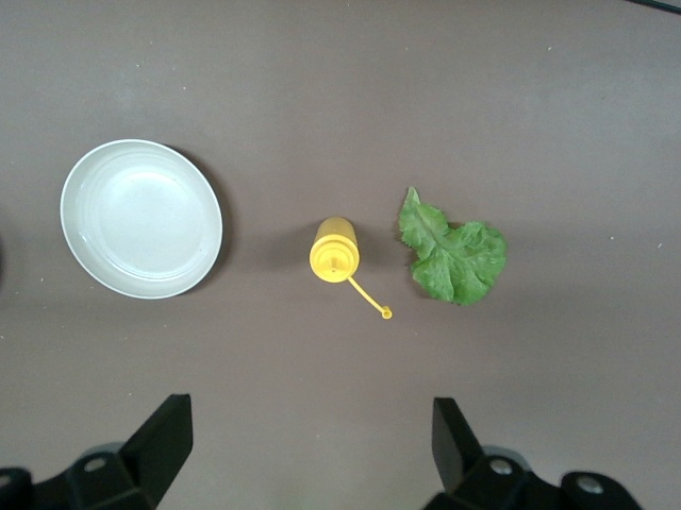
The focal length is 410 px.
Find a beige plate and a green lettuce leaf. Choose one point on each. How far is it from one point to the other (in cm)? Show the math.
Beige plate: pixel (140, 218), depth ≈ 52.0 cm
Green lettuce leaf: pixel (455, 255), depth ≈ 52.5 cm
Difference in the image plane ≈ 40.3 cm
Depth difference = 52.5 − 52.0 = 0.5 cm
Distance = √(difference in the image plane² + depth difference²) = √(40.3² + 0.5²) = 40.3 cm
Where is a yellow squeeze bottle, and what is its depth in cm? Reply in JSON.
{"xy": [334, 250], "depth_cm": 38.4}
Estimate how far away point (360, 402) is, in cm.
59.2
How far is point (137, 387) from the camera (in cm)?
58.7
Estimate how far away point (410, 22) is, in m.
0.471
